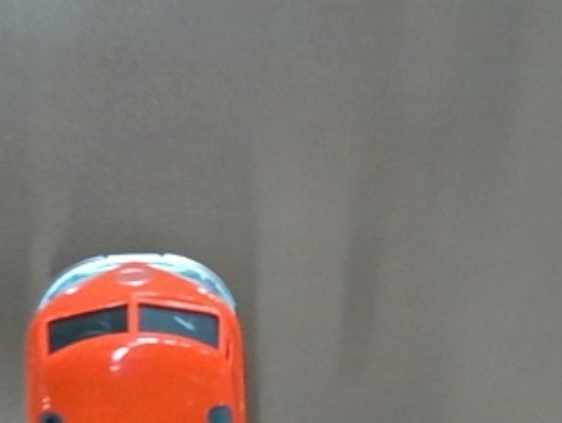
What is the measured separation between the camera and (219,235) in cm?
19.2

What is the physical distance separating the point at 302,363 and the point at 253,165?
0.181 ft

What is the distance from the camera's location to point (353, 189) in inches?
7.84

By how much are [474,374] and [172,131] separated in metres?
0.11

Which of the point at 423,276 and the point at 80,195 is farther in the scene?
the point at 423,276

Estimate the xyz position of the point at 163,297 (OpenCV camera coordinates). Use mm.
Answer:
(-25, 18, 154)

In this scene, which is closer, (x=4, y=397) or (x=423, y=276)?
(x=4, y=397)

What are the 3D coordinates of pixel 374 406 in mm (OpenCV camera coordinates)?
(26, 54, 204)

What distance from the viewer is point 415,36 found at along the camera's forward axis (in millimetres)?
201

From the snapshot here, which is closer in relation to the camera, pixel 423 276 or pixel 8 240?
pixel 8 240

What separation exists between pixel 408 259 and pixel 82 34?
10.4 centimetres

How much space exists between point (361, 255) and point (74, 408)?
9.0cm

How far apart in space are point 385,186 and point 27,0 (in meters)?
0.10

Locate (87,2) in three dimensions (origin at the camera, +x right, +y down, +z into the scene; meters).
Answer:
(-0.048, -0.052, 0.183)

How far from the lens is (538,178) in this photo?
210 mm

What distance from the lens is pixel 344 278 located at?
0.656ft

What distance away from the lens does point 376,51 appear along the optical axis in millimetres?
199

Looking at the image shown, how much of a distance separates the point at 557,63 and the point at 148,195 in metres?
0.12

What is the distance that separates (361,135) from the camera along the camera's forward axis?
199 millimetres

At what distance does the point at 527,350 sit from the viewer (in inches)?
8.35

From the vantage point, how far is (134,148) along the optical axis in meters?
0.19
